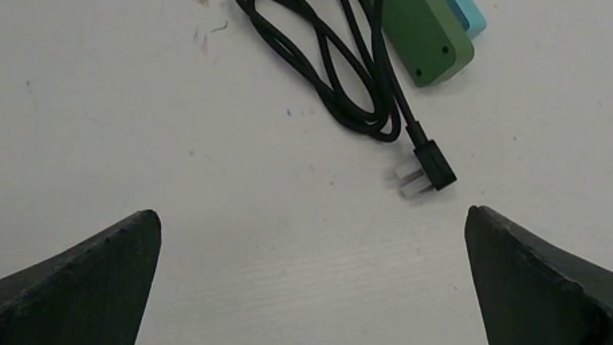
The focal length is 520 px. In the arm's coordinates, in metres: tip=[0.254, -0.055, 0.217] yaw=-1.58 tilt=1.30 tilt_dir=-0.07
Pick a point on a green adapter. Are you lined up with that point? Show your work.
Green adapter: pixel (433, 47)
Spot straight below the gripper: (260, 310)
Offset right in the picture ≈ 0.121 m
Offset up in the picture ≈ 0.194 m
Picture right, in the arm's axes = (cos(yaw), sin(yaw)) = (cos(-1.58), sin(-1.58)) = (-0.009, -1.000)
Picture up, in the arm's axes = (-sin(yaw), cos(yaw)) = (1.000, -0.009)
Move = offset right × picture right + offset up × picture up = 0.121 × (-0.009, -1.000) + 0.194 × (1.000, -0.009) = (0.193, -0.123) m
New position = tip + move = (0.254, -0.055) + (0.193, -0.123) = (0.447, -0.178) m
Distance to move = √(0.193² + (-0.123)²) = 0.229 m
Lined up (within 0.02 m)? 0.229 ≥ 0.02, so no
